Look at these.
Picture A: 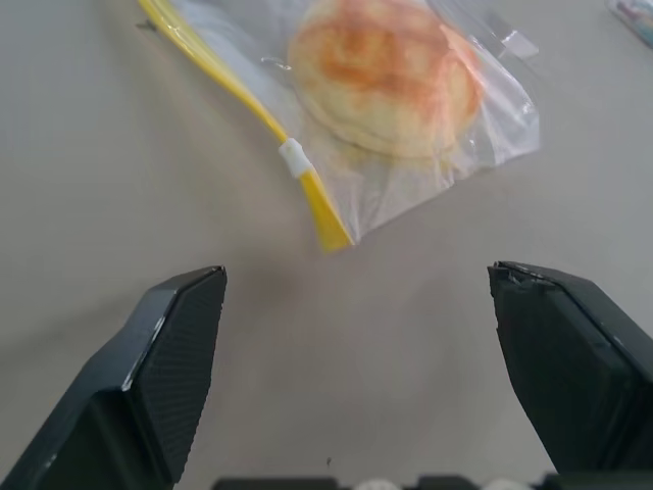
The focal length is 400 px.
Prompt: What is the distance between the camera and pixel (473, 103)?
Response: Depth: 17.6 centimeters.

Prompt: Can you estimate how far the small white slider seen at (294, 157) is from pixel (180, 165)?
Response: Best guess: 4.2 centimeters.

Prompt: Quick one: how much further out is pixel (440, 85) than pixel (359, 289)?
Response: About 2.7 centimeters.

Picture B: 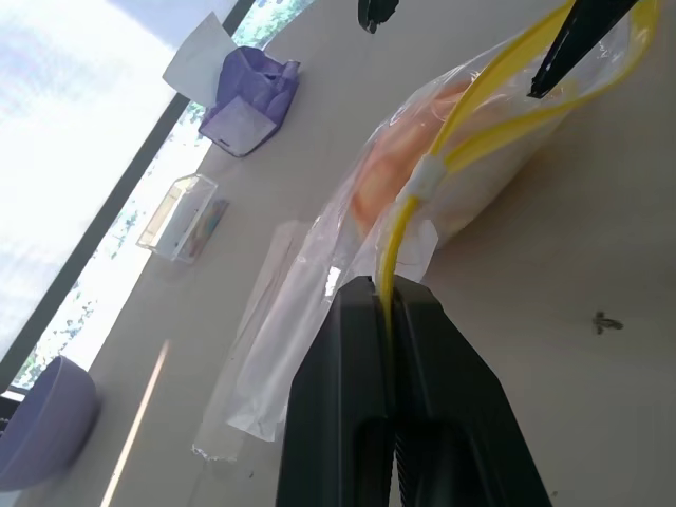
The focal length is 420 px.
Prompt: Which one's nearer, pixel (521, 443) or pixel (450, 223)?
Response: Pixel (521, 443) is nearer the lens.

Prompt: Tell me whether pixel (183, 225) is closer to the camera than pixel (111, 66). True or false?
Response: true

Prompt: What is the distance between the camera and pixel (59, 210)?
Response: Estimated at 74.7 centimeters.

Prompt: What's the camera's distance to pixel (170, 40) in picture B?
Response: It's about 84.1 centimeters away.

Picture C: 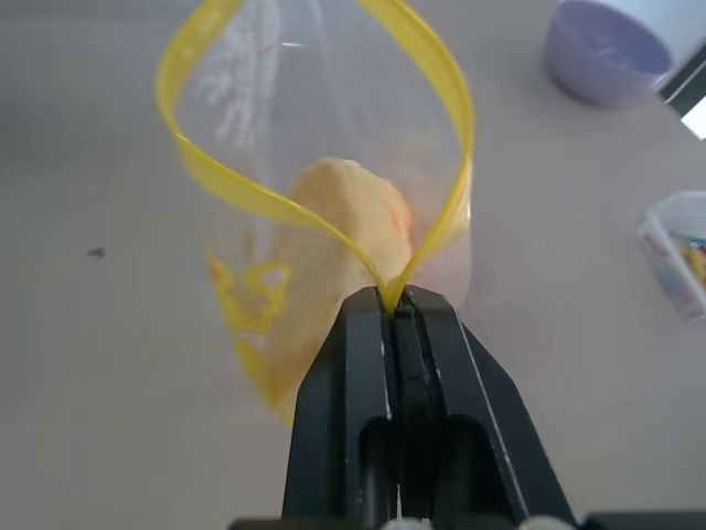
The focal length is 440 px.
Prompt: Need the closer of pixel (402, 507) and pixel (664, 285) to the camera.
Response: Pixel (402, 507) is the nearer one.

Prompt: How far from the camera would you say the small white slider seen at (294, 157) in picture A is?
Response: About 12.9 centimeters.

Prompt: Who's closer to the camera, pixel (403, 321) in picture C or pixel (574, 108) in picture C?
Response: Should be pixel (403, 321) in picture C.

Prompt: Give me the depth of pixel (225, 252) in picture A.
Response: 12.7 centimeters.

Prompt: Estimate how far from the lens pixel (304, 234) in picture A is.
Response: Pixel (304, 234) in picture A sits about 14.0 centimeters away.

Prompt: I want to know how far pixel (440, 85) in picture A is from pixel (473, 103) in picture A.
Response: Close to 2.4 centimeters.

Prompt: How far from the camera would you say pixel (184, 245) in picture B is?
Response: The camera is 46.3 centimeters from pixel (184, 245) in picture B.

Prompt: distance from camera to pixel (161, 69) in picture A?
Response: About 16.1 centimeters.

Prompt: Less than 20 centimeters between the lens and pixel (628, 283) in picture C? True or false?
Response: false

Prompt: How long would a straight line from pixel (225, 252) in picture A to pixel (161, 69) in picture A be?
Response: My estimate is 8.7 centimeters.

